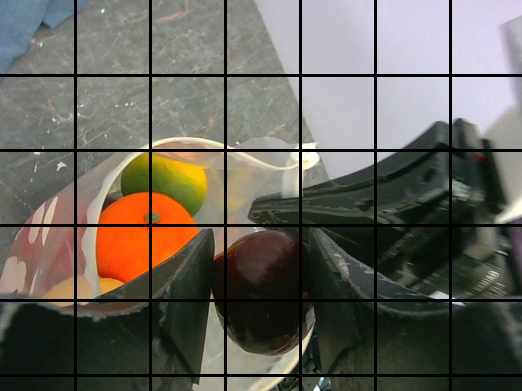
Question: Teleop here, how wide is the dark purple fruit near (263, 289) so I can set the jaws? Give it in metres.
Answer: 0.038 meters

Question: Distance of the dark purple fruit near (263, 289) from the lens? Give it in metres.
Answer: 0.116 meters

